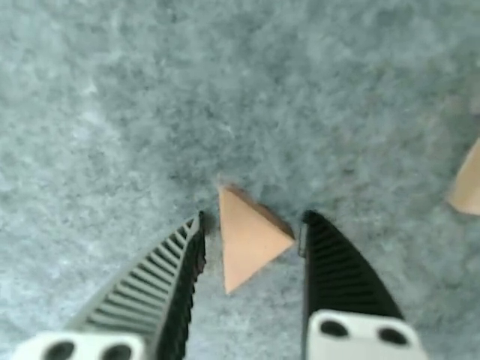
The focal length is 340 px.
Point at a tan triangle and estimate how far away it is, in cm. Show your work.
Position in the image: (252, 240)
Endpoints: (221, 239), (293, 233)
Span in the image = √((293 − 221)² + (239 − 233)²) = 72 px
Real span ≈ 2.6 cm
Depth = focal length × real span / span in the image = 340 × 2.6 / 72 = 12.3 cm
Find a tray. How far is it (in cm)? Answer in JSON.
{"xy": [468, 180], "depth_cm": 11.1}
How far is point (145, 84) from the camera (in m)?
0.096
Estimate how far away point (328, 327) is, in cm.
7.6
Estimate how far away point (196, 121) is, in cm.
10.2
